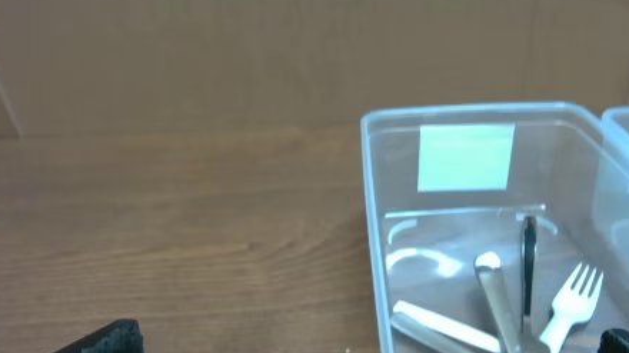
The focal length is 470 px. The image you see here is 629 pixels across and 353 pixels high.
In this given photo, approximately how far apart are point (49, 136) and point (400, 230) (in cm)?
51.0

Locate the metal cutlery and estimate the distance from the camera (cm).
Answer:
(528, 349), 26.7 cm

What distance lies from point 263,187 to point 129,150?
209 mm

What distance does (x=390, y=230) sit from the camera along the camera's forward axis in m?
0.401

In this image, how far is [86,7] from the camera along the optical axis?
574 mm

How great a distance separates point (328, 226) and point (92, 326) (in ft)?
0.637

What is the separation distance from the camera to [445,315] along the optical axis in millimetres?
314

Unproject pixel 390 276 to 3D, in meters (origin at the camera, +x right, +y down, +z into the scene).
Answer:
(0.059, 0.077, 0.353)

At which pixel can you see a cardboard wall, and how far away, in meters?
[270, 20], 0.565 meters

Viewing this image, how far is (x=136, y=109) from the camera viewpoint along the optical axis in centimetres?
63.6

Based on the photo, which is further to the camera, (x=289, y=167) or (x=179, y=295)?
(x=289, y=167)

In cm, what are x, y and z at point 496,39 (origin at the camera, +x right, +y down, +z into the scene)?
(22.7, -17.1, 55.5)

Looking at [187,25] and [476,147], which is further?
[187,25]

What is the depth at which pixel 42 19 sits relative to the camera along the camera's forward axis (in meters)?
0.585

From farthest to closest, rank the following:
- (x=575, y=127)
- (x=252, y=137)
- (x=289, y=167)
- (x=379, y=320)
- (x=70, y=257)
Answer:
(x=252, y=137) → (x=289, y=167) → (x=70, y=257) → (x=575, y=127) → (x=379, y=320)

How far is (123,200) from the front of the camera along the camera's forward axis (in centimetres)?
49.5

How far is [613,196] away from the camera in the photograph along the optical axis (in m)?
0.325

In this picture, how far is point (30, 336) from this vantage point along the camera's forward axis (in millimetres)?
342

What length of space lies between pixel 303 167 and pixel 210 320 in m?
0.226
